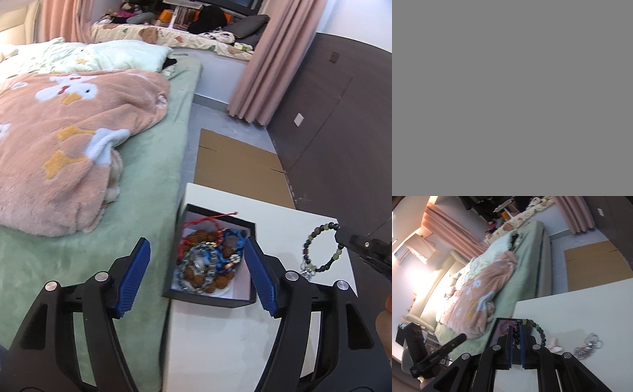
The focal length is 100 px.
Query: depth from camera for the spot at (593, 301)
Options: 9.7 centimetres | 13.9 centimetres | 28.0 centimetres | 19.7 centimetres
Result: 19.7 centimetres
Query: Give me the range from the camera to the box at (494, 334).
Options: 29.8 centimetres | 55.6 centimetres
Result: 29.8 centimetres
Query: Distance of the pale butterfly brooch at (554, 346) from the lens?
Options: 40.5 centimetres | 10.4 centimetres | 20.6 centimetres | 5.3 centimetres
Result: 20.6 centimetres
